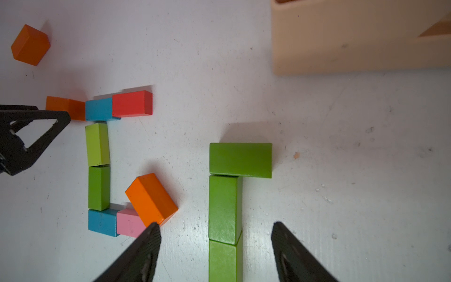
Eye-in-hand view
Question: More than 6 centimetres wide: is that true of the green block at (235, 159)? Write 1 for yes and 0 for no.
Answer: 0

Question: What is the longest dimension of the green block at (235, 159)? Roughly is fine. Say it as you would aloud.
Answer: six centimetres

Question: I'm trying to tell which is farther from the camera, the skewed orange block at (55, 104) or the green block at (235, 159).
Answer: the skewed orange block

Question: Estimate the true distance between the green block at (235, 159) and the skewed orange block at (55, 104). Roughly is fine. Say it as you would aloud.
Answer: thirty centimetres

